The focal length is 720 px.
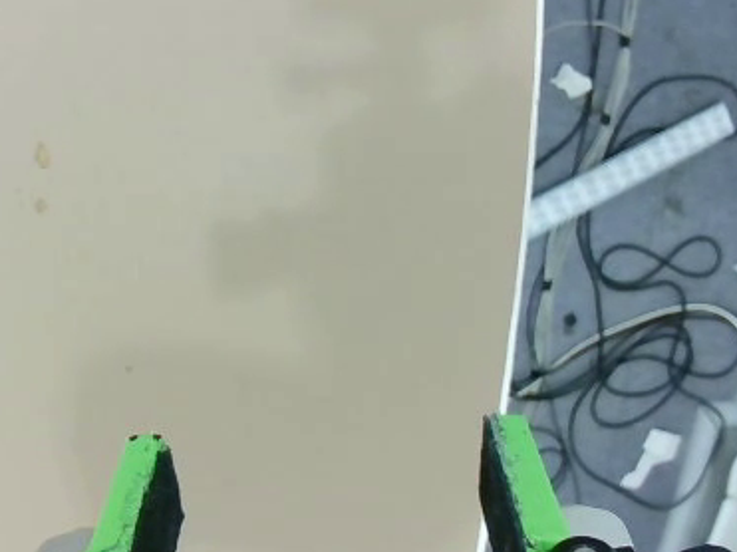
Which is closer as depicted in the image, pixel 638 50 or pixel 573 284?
pixel 638 50

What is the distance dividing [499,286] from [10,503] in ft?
0.93

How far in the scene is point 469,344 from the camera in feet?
1.15

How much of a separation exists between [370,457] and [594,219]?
105.1cm

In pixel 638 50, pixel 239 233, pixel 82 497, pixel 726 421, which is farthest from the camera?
pixel 726 421

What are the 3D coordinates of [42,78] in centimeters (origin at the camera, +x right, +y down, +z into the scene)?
(-14.4, -8.9, 29.0)

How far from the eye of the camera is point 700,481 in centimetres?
149.5

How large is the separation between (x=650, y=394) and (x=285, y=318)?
126.9 cm

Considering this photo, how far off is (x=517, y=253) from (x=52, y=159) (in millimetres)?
219

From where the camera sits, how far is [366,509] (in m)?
0.37

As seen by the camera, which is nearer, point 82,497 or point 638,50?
point 82,497

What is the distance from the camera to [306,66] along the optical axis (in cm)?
30.4

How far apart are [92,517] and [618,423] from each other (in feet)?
4.18

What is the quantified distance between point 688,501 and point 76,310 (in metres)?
1.56

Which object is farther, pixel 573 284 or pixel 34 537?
pixel 573 284

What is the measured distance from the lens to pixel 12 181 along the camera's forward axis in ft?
0.99

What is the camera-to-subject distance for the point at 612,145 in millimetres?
1268

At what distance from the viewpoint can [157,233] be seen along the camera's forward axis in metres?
0.32

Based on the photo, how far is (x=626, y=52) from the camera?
1.22 metres

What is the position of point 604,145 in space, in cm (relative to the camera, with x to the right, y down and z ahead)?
(43.6, -23.9, 126.6)

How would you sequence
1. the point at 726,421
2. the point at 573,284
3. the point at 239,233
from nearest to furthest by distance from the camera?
1. the point at 239,233
2. the point at 573,284
3. the point at 726,421

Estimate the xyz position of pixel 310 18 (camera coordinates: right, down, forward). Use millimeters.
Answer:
(-24, -112, 298)

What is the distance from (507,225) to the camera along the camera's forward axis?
33.3 centimetres
